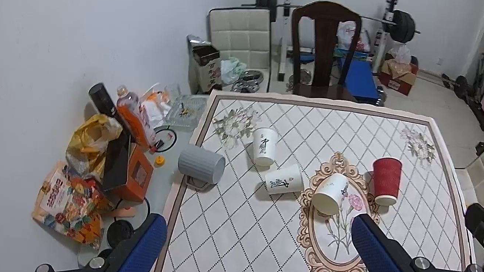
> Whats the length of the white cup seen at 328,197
10.0cm
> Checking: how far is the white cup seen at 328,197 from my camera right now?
47.2cm
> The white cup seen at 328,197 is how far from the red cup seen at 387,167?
18.7cm
